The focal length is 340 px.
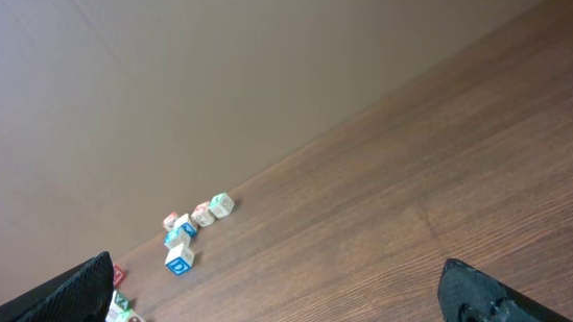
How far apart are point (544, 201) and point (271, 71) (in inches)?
16.92

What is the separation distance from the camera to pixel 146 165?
0.649 meters

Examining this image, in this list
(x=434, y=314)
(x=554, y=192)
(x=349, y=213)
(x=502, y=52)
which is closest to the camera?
(x=434, y=314)

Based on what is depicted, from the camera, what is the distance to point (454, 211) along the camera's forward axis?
1.071 feet

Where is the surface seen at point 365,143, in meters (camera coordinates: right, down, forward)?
(0.121, -0.028, 0.522)

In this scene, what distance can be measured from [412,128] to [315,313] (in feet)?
0.942

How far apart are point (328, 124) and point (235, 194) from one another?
8.67 inches

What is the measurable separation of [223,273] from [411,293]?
0.263m

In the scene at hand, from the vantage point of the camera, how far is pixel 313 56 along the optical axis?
57.9 centimetres

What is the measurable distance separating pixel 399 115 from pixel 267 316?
35.1cm

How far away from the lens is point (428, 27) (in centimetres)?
57.0

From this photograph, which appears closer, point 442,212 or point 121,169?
point 442,212

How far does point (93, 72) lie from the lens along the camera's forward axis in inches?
22.23

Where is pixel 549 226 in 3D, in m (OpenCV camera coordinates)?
(0.200, 0.050, 0.263)

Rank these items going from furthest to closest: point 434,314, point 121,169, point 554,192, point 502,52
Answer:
point 121,169, point 502,52, point 554,192, point 434,314

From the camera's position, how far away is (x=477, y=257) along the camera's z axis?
277 millimetres

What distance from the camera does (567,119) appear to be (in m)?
0.335

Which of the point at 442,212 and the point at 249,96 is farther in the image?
the point at 249,96

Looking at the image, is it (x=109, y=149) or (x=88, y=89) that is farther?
(x=109, y=149)

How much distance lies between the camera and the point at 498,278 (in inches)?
10.04

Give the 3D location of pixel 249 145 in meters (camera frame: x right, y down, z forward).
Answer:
(-0.070, -0.030, 0.644)

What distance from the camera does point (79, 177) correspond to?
25.69 inches

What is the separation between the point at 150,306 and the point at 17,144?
0.406m
